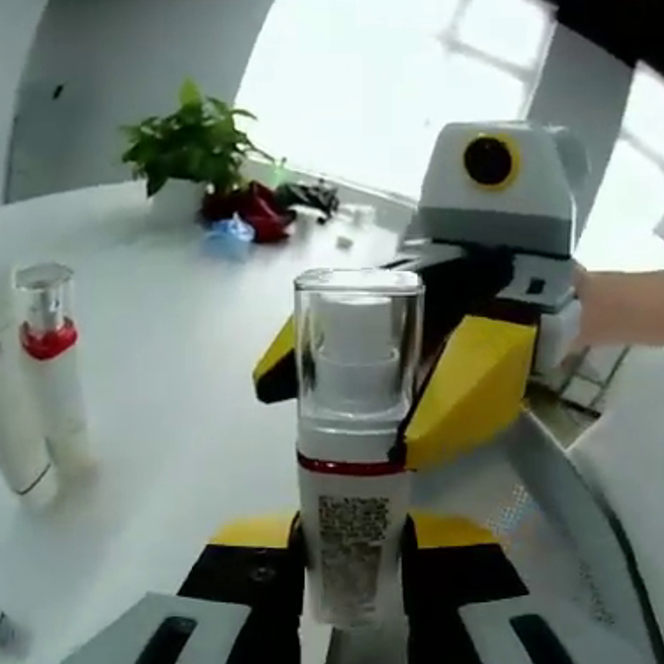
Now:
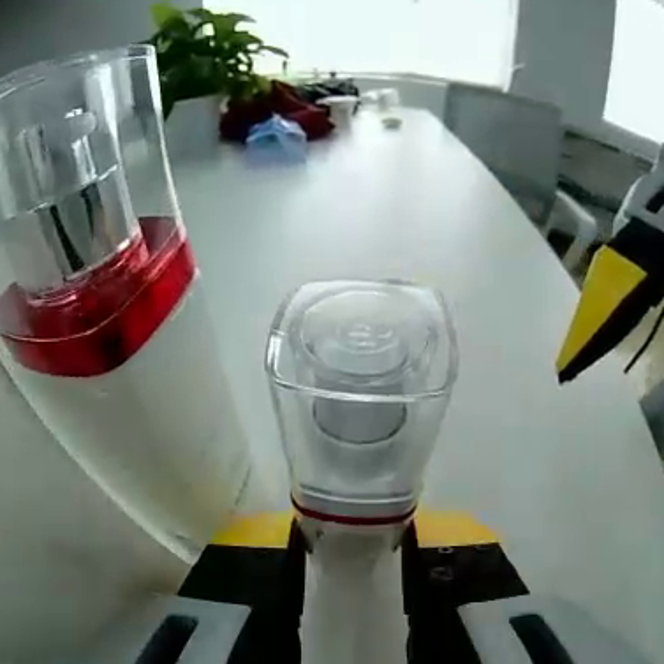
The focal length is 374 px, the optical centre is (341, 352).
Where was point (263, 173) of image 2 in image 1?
[205, 266]
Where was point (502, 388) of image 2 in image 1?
[251, 452]
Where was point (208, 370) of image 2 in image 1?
[73, 374]
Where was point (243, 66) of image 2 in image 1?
[232, 162]
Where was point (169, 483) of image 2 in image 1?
[50, 404]
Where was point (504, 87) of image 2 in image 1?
hidden
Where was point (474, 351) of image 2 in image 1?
[249, 428]
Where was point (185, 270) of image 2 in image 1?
[73, 341]
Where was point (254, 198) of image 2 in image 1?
[185, 287]
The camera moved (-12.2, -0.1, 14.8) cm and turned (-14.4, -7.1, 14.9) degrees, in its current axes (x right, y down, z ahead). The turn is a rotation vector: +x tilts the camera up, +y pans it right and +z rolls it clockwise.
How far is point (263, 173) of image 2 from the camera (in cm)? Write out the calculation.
In image 1: (205, 266)
Lens distortion: too large to triangulate
Depth ≈ 51.5 cm
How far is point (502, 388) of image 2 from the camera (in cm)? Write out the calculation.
In image 1: (251, 452)
Lens distortion: too large to triangulate
Depth ≈ 20.7 cm
